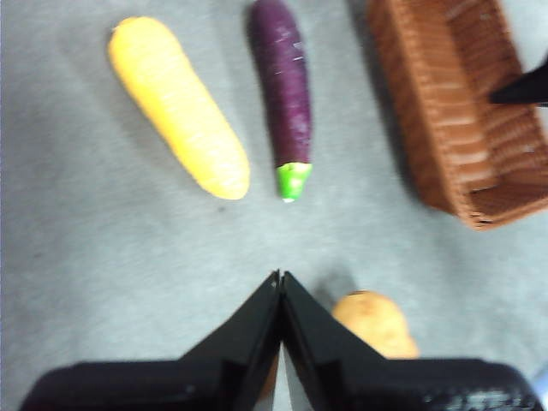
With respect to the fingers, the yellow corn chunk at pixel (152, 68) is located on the left.
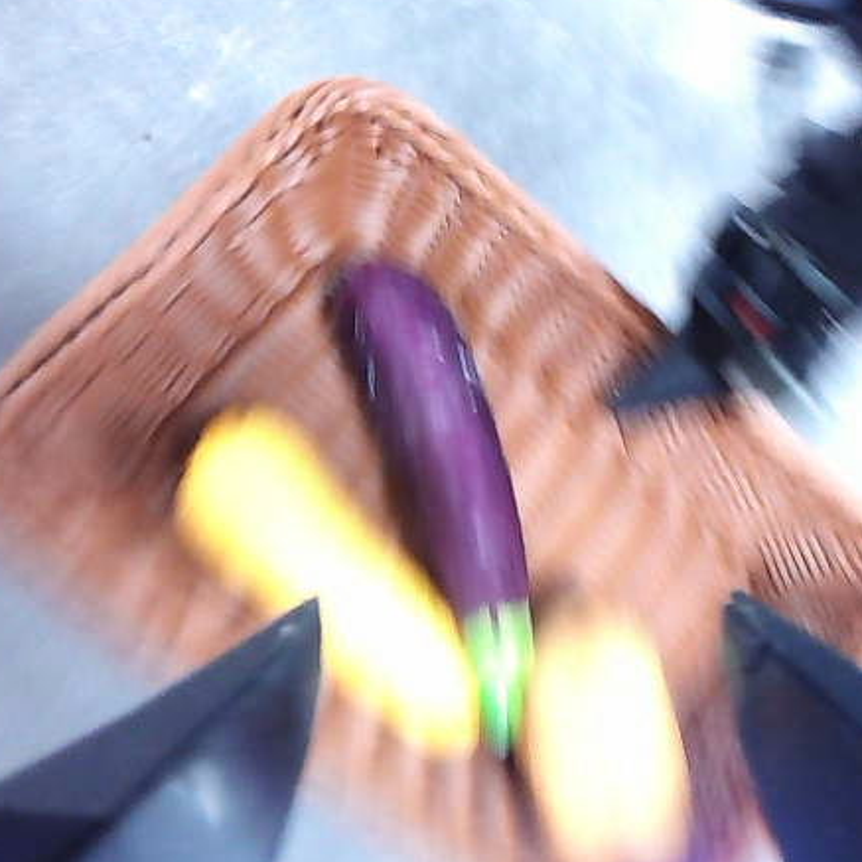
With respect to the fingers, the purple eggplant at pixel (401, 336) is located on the left.
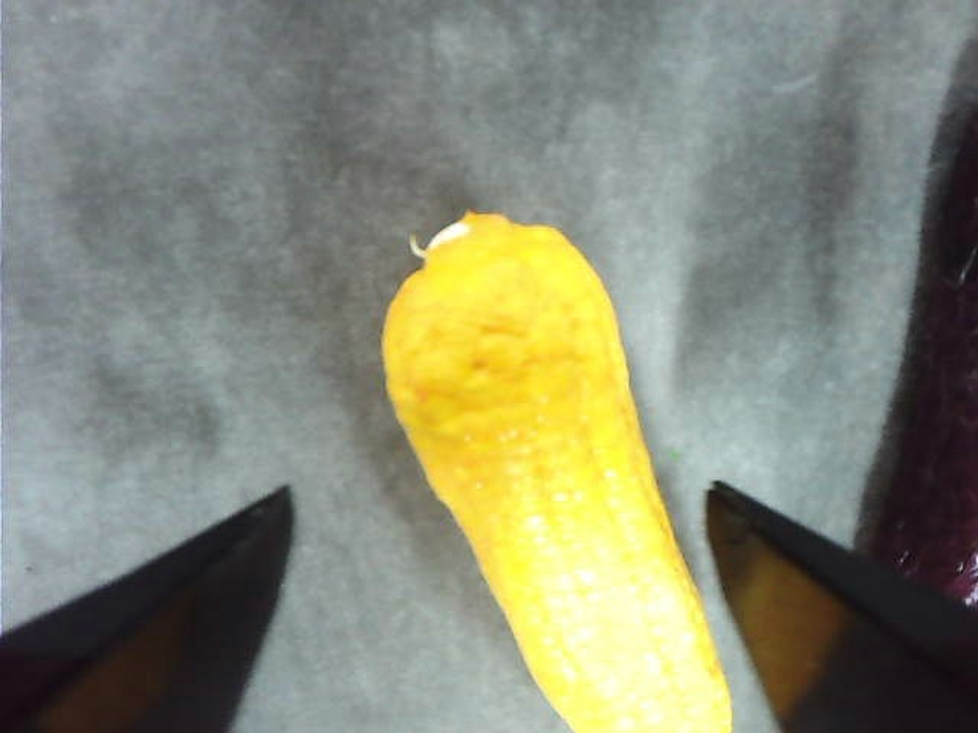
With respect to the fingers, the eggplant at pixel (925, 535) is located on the right.
